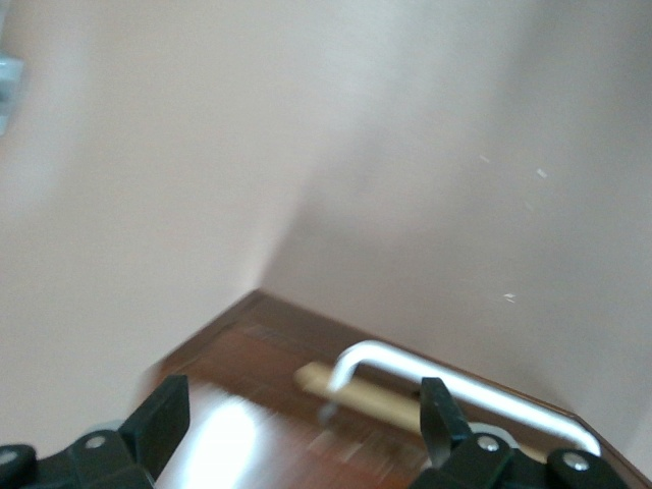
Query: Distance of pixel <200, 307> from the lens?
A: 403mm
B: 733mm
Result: A
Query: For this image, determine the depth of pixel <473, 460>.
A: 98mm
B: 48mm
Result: A
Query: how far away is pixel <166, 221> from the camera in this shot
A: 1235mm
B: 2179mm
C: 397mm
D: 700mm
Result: C
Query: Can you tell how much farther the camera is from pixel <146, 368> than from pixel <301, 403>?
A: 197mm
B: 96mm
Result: A
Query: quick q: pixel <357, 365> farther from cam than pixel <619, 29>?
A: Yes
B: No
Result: B
